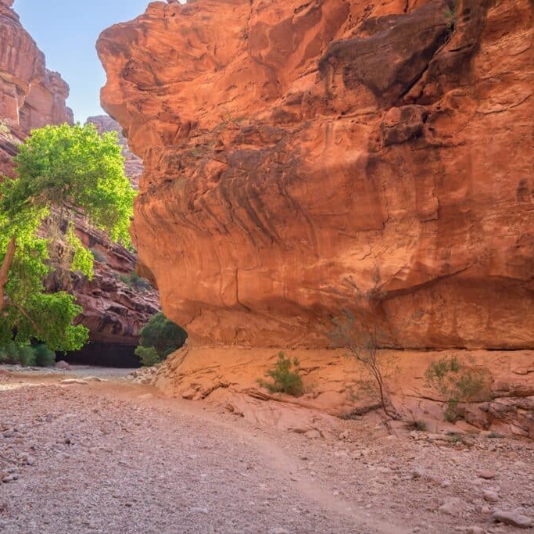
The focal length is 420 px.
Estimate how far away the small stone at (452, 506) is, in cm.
388.5
